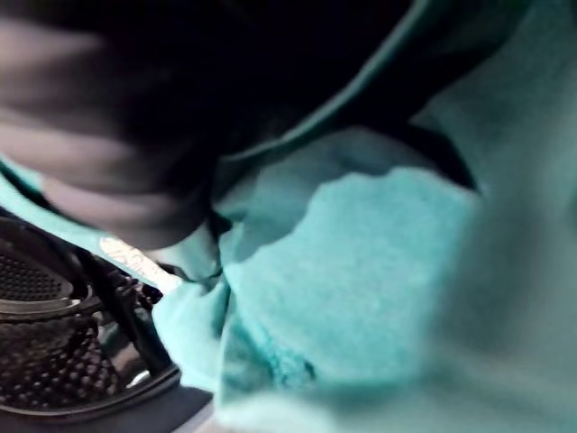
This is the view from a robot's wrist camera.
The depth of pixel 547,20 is 0.064 m.
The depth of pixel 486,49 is 0.072 m.
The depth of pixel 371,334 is 0.075 m.
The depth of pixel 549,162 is 0.065 m.
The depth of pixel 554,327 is 0.062 m.
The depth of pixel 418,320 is 0.072 m.
